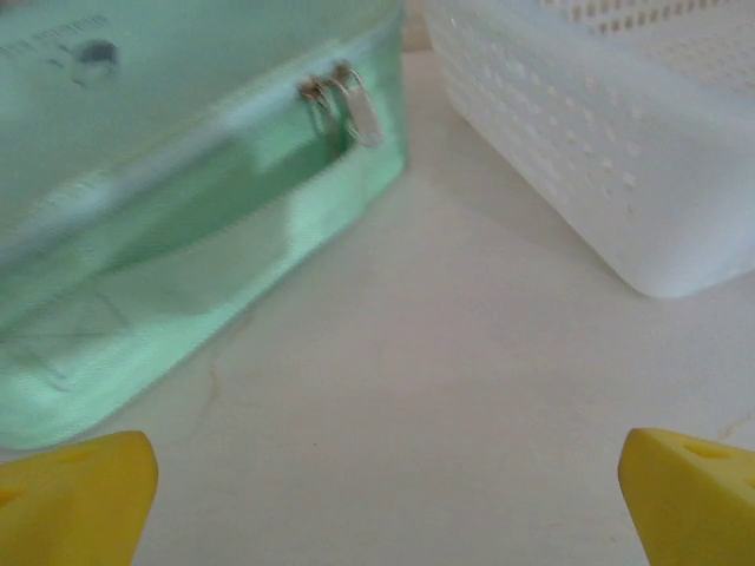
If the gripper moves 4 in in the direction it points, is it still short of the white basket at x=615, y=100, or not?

No

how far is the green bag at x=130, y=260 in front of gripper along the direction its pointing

0.066 m

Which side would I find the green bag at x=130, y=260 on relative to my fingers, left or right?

Left

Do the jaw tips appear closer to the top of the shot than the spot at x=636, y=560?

Yes

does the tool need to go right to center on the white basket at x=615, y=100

Yes

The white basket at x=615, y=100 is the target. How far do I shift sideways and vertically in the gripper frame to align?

Right by 0.060 m, then up by 0.063 m

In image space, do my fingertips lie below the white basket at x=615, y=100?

Yes

